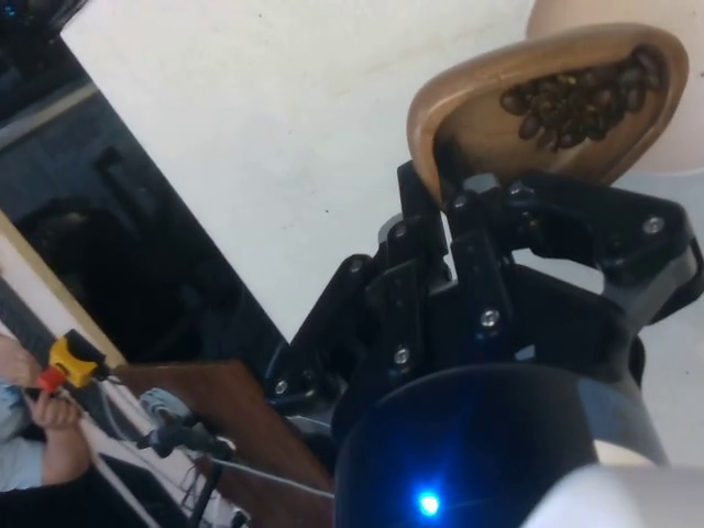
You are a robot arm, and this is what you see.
Is the surface at <39, 345> more distant from the camera than 300 centimetres? Yes or no?
no

how far away is the surface at <23, 283> from the camera in this shot
119.2 centimetres

How much extra depth does the surface at <215, 464> have over the surface at <133, 100>?
48.8 centimetres

From this vantage point, how far off is the surface at <251, 415>?
97.8 centimetres

Is the surface at <164, 268> less than 60 centimetres from the camera? Yes or no?
no

Can you tell how far the surface at <355, 96> is from the camera?
46.3 centimetres

